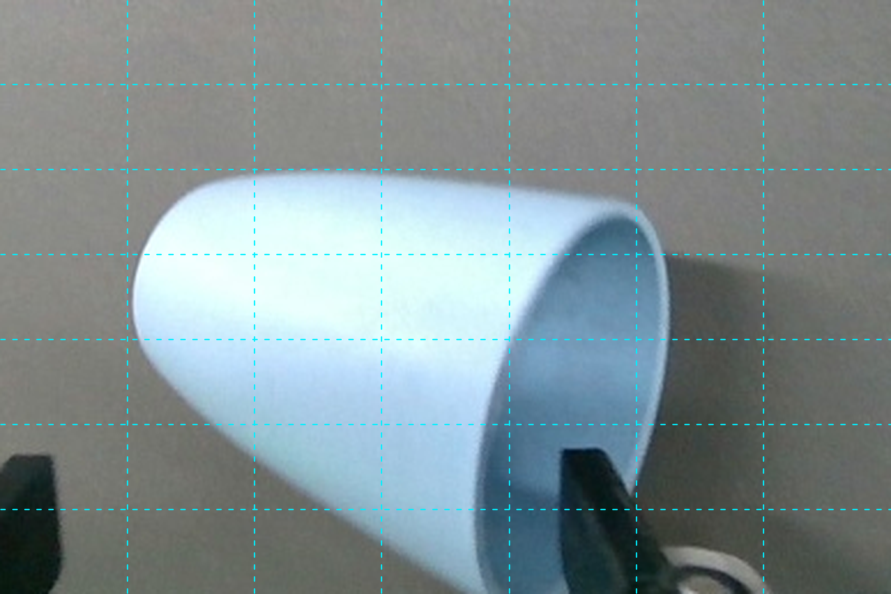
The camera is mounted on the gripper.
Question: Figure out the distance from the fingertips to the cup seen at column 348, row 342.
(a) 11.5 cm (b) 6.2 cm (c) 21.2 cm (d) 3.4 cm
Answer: (d) 3.4 cm

